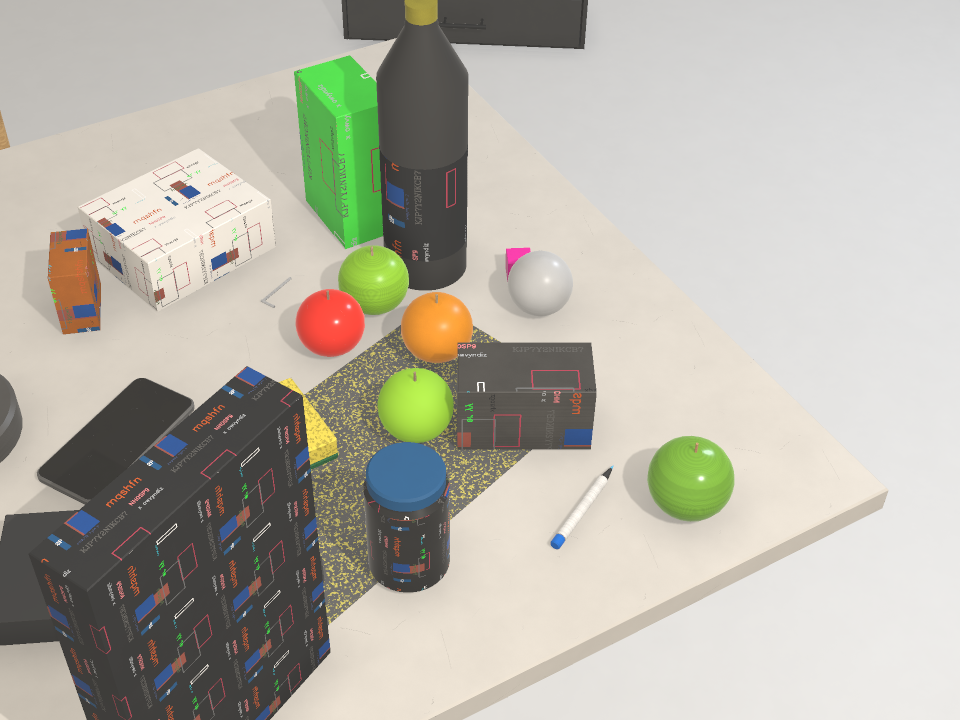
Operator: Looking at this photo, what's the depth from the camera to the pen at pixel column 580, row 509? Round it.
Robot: 4 ft
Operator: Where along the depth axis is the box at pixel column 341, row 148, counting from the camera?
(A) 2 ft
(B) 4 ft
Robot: B
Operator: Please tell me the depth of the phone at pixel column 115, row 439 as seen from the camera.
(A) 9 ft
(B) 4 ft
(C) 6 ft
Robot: B
